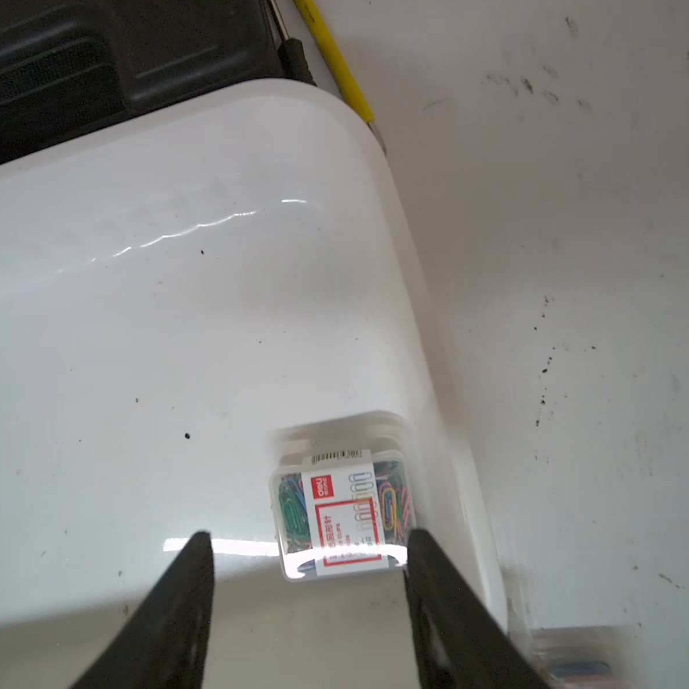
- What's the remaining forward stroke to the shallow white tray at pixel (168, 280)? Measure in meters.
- 0.150 m
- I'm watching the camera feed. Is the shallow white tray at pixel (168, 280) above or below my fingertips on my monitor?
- Above
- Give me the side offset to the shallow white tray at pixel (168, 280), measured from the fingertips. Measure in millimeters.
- Left: 80 mm
